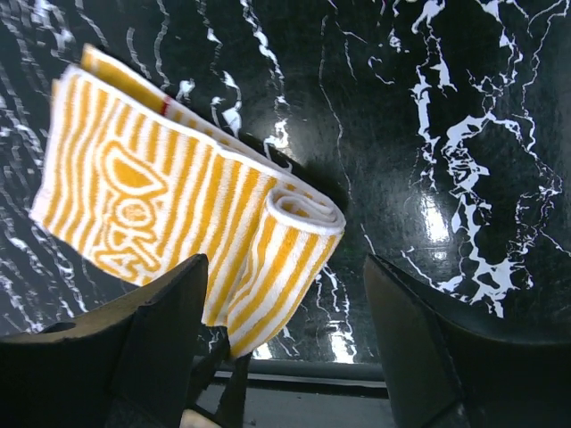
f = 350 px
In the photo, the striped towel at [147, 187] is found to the left of the gripper.
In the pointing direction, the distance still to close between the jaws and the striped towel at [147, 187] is 14 cm.
